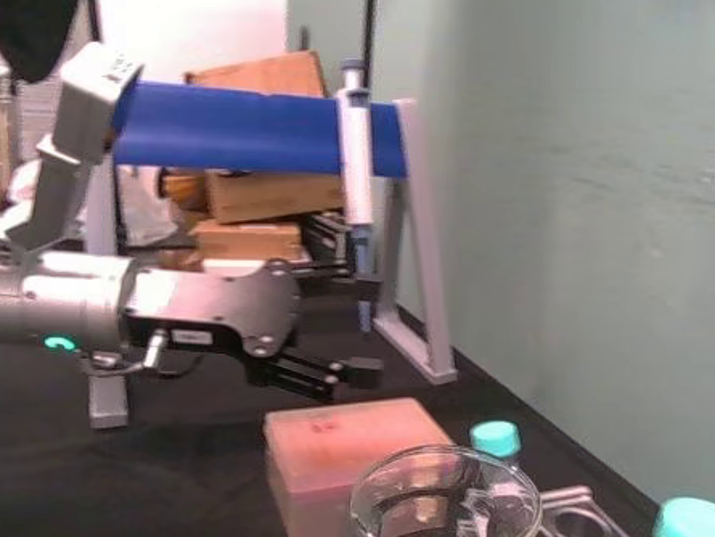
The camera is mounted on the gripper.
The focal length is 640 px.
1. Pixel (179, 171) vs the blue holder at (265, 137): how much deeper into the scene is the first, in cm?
about 172 centimetres
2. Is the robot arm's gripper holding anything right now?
Nothing that I can see; its jaws look open.
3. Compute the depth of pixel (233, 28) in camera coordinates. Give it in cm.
about 259 centimetres
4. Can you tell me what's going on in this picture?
A silver robot arm with an open gripper reaches over a dark table near a pipette hanging on a blue and grey stand, with a pink box, a clear glass container and teal-capped items in front and cardboard boxes behind.
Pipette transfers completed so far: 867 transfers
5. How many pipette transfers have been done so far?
So far, 867 transfers have been completed.
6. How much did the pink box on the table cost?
I can't tell the price of the pink box from a photo.
